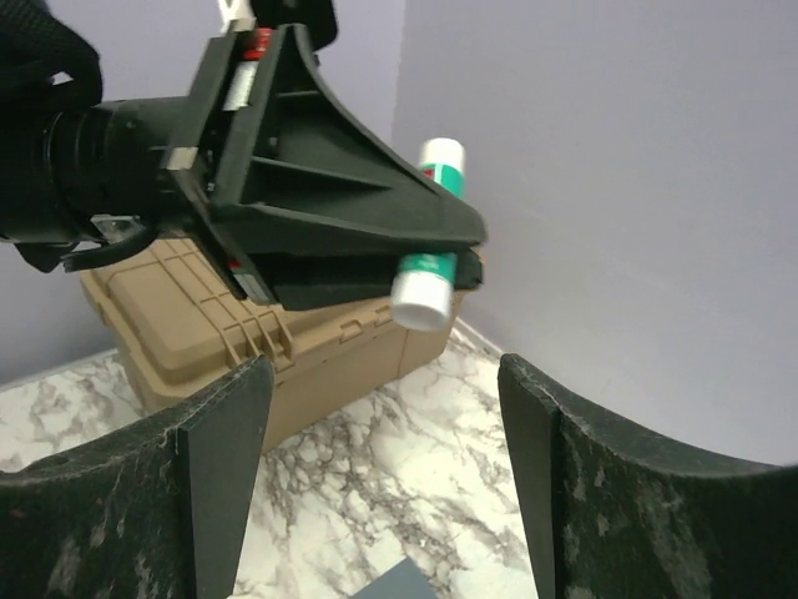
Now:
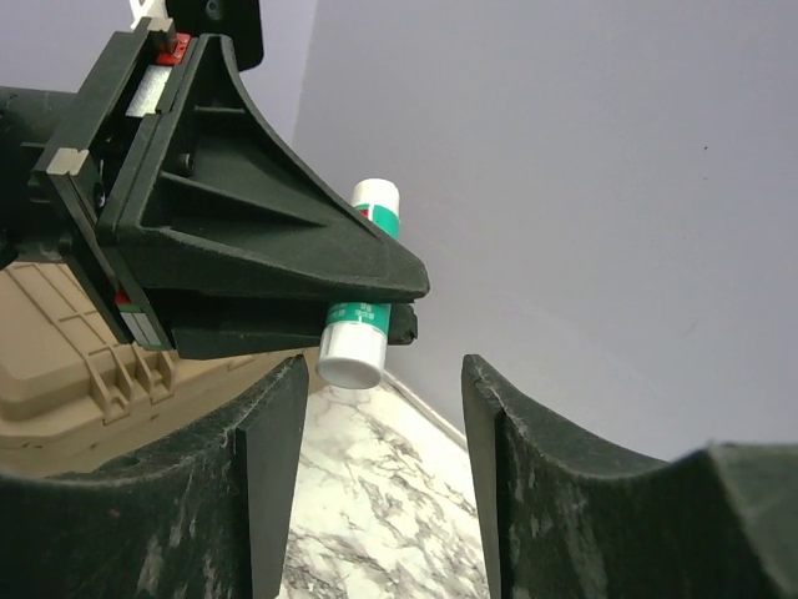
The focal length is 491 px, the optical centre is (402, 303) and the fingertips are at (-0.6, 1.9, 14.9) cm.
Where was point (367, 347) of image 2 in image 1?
[432, 293]
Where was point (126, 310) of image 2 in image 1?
[237, 272]
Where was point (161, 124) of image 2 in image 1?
[251, 114]
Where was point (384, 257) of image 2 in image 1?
[443, 212]
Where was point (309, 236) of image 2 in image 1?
[378, 199]
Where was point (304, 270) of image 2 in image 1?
[373, 229]
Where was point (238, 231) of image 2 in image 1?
[319, 200]
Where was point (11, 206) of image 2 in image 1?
[147, 197]
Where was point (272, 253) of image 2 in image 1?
[346, 217]
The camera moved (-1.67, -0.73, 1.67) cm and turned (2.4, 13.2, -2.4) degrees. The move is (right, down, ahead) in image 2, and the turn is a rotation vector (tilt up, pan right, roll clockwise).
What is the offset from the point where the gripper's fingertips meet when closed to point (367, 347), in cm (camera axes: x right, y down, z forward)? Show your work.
In image 1: (432, 293)
Lens distortion: small
Without the rotation = (432, 293) rotated by (-2.4, -13.2, 2.4) degrees = (318, 313)
Disparity in x = 318 - 367 = -49 px
Pixels from centre = 318 - 402 = -84 px
Depth = (focal length * move right - pixels from centre * move ahead) / disparity = (491 * (-1.67) - (-84) * 1.67) / (-49) = (-819.97 - (-140.28)) / (-49) = -679.69 / (-49) = 13.9 cm
Right of the camera = (x - centre x) * depth / focal length = (367 - 402) * 13.9 / 491 = -1.0 cm
Down from the camera = (y - centre y) * depth / focal length = (347 - 303) * 13.9 / 491 = 1.2 cm
Offset = (right, down, depth) - fingertips = (-1.0, 1.2, 13.9) - (-0.6, 1.9, 14.9) = (-0.4, -0.7, -1.0) cm
Between the fingers? maybe
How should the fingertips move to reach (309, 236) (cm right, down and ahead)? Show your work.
In image 1: (378, 199)
Lens distortion: small
Without the rotation = (378, 199) rotated by (-2.4, -13.2, 2.4) degrees = (266, 214)
Disparity in x = 266 - 309 = -43 px
Pixels from centre = 266 - 402 = -136 px
Depth = (focal length * move right - pixels from centre * move ahead) / disparity = (491 * (-1.67) - (-136) * 1.67) / (-43) = (-819.97 - (-227.12)) / (-43) = -592.85 / (-43) = 13.8 cm
Right of the camera = (x - centre x) * depth / focal length = (309 - 402) * 13.8 / 491 = -2.6 cm
Down from the camera = (y - centre y) * depth / focal length = (236 - 303) * 13.8 / 491 = -1.9 cm
Offset = (right, down, depth) - fingertips = (-2.6, -1.9, 13.8) - (-0.6, 1.9, 14.9) = (-2.0, -3.8, -1.1) cm
Between the fingers? no
